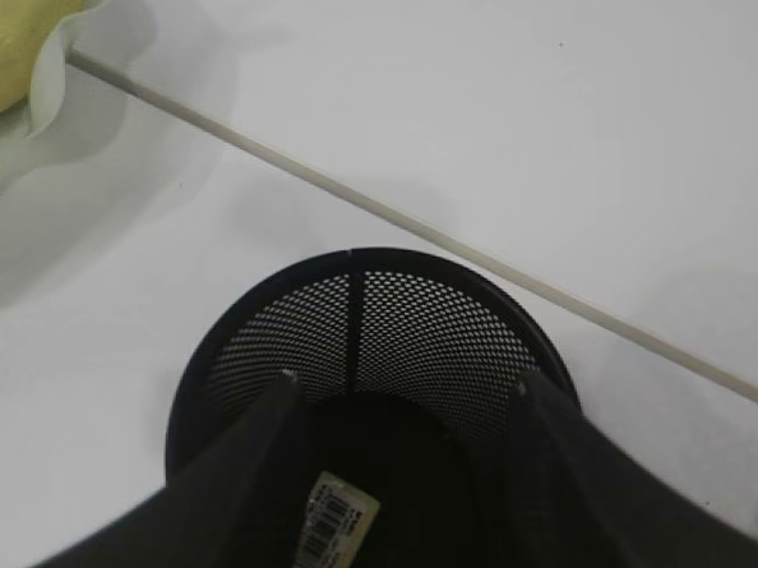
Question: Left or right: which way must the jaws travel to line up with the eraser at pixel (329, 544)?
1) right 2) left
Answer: 2)

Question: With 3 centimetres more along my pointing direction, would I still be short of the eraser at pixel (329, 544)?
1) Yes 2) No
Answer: 1)

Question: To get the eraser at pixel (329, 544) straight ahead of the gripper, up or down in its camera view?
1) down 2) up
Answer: 1)

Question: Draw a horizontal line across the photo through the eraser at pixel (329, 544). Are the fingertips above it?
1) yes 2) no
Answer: 1)

